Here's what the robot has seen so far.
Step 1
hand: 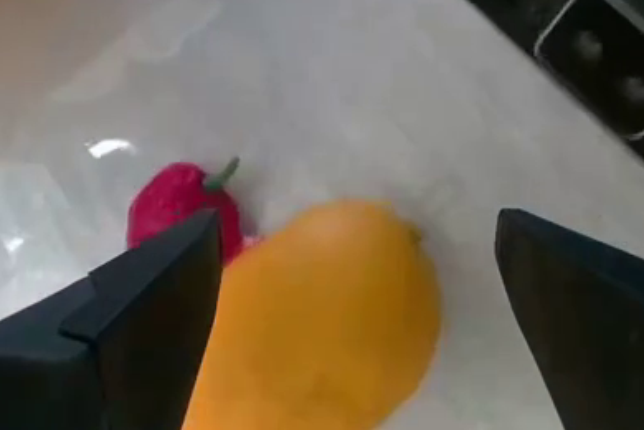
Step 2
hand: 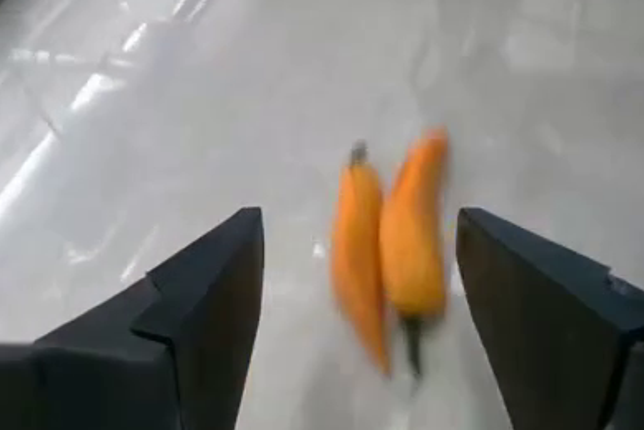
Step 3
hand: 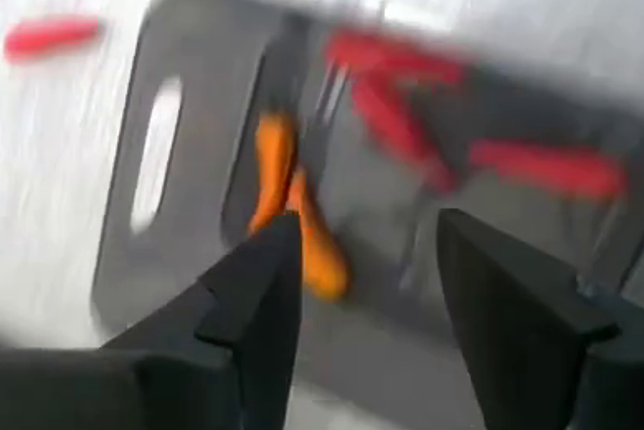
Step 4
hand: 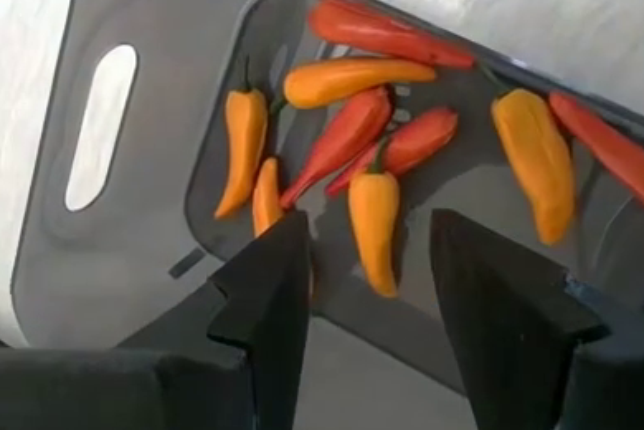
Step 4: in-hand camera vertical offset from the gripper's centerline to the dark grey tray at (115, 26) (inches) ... up by 1.1
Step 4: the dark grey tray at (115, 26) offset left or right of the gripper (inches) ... left by 3.7
